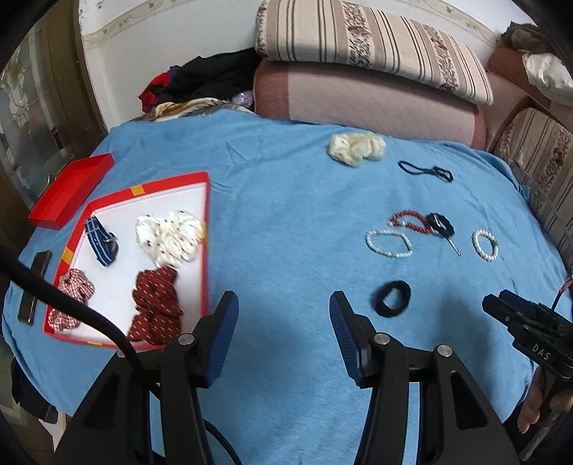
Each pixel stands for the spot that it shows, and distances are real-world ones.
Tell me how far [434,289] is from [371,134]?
1.082 feet

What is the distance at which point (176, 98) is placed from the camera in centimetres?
55.3

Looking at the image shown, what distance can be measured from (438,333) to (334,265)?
155 mm

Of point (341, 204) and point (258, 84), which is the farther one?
point (258, 84)

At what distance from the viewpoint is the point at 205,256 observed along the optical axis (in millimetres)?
238

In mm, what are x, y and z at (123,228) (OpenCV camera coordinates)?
(-254, -17, 278)

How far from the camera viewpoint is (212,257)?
25.8 centimetres

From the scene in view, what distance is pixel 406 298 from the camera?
0.715 ft

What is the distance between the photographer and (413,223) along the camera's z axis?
0.295 meters

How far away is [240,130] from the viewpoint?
18.59 inches

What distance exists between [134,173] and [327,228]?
1.339ft

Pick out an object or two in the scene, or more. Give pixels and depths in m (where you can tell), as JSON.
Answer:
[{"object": "blue striped band", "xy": [101, 241]}, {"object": "phone", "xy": [27, 308]}, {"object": "white scrunchie", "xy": [168, 238], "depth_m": 0.233}, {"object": "red-rimmed white tray", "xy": [205, 247], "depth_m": 0.245}, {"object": "red box lid", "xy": [70, 191]}]

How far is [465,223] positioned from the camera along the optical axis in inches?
11.79

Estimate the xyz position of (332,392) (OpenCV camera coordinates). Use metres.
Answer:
(0.044, 0.142, 0.164)

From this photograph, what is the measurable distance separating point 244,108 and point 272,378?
24.99 inches

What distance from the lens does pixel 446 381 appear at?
0.047 m

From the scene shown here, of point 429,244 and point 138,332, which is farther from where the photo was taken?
point 429,244

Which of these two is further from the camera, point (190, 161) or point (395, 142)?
point (395, 142)
